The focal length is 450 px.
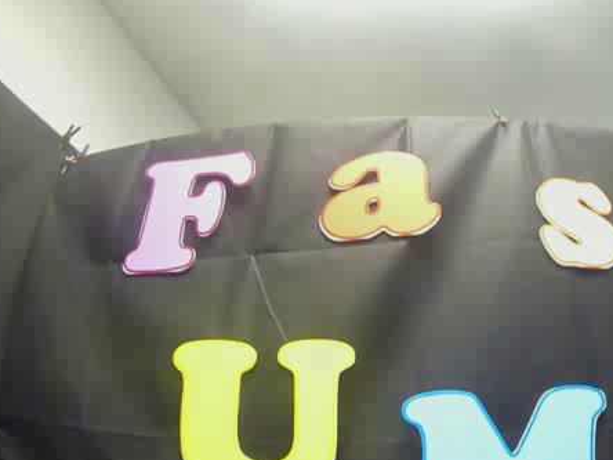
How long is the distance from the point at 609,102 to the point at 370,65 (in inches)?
44.17

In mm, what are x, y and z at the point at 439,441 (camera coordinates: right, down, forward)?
(186, 345, 562)

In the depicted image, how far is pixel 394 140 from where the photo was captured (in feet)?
3.162

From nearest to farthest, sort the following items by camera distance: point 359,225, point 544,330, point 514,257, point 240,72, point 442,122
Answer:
point 544,330 < point 514,257 < point 359,225 < point 442,122 < point 240,72

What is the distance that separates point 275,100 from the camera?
7.450 feet

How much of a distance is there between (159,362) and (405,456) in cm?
44.9

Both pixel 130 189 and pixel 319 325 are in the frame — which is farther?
pixel 130 189

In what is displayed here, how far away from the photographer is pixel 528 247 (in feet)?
2.424

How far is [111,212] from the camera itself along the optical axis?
3.206 ft

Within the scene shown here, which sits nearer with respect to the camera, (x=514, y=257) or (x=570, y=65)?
(x=514, y=257)

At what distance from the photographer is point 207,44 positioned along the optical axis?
80.14 inches

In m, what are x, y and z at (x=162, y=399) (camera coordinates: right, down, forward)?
(-0.255, 0.302, 0.685)

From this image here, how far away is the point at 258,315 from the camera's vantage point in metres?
0.750

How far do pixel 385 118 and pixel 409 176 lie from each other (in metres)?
0.226

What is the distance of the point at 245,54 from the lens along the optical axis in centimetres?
206.9

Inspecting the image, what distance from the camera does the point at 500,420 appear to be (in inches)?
22.12

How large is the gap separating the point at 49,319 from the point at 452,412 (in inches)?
31.64

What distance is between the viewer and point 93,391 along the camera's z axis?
2.350 feet

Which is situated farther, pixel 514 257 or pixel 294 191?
pixel 294 191

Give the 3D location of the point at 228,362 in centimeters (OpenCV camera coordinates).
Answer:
(-13.3, 23.7, 70.2)

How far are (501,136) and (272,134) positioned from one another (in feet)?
1.660

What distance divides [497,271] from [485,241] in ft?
0.241

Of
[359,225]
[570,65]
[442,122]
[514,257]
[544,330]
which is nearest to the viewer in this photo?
[544,330]
